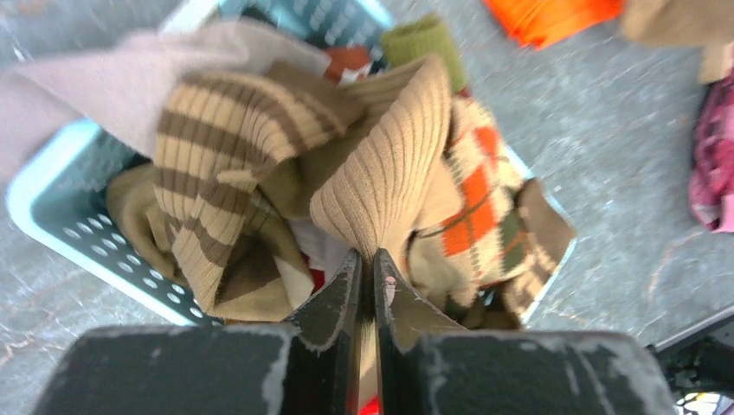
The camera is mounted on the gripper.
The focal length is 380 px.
Input: how far between pixel x=189, y=157 and pixel x=149, y=140
Give it in cm. Use a full sentence.
Output: Pixel x=149, y=140 lies at a distance from pixel x=189, y=157 of about 2.1 cm.
Input: What depth does the camera see pixel x=113, y=220 at, in cm? Use a full sentence.
Output: Relative to the camera, pixel x=113, y=220 sits at a depth of 22.7 cm.
Input: How much more remote from the camera is pixel x=460, y=137 than pixel x=149, y=140, in cm? Use a full sentence.
Output: The additional distance from the camera to pixel x=460, y=137, beyond pixel x=149, y=140, is 2.9 cm.
Input: What distance separates pixel x=189, y=157 from the camera, in cm? Use a full sentence.
Output: Pixel x=189, y=157 has a depth from the camera of 16.6 cm.
Input: Work out how far pixel x=694, y=79 is from pixel x=677, y=60. Give it in cm. Use a full sentence.
Output: Pixel x=694, y=79 and pixel x=677, y=60 sit about 3.8 cm from each other.
Input: How much distance separates the camera from pixel x=632, y=119, in cm? Use a full sentence.
Output: Relative to the camera, pixel x=632, y=119 sits at a depth of 41.9 cm.
